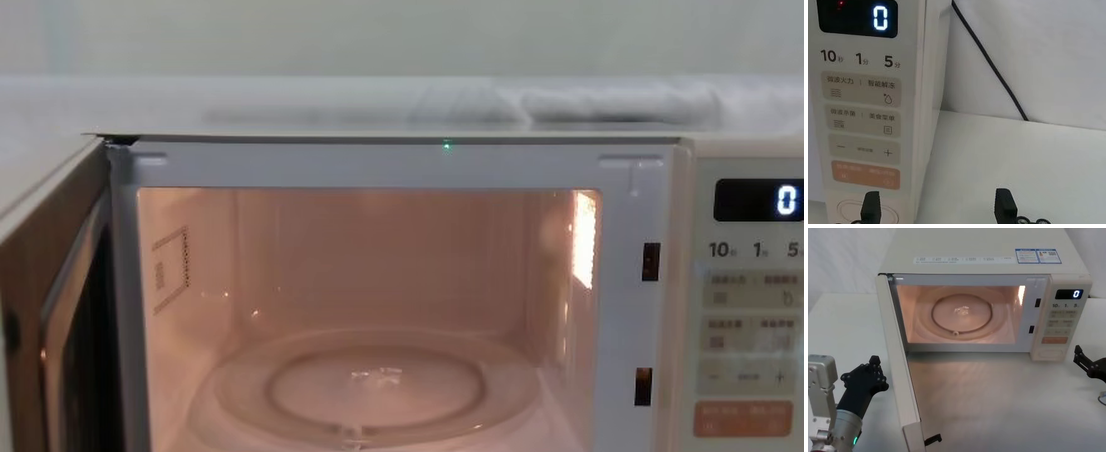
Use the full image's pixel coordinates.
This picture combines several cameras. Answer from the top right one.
the button at (850,210) observed depth	25.9 cm
point (1076,134) vs point (862,108) depth delta	30.9 cm
distance camera to point (1037,208)	35.7 cm
point (914,98)-point (1075,111) closer to camera	Point (914,98)
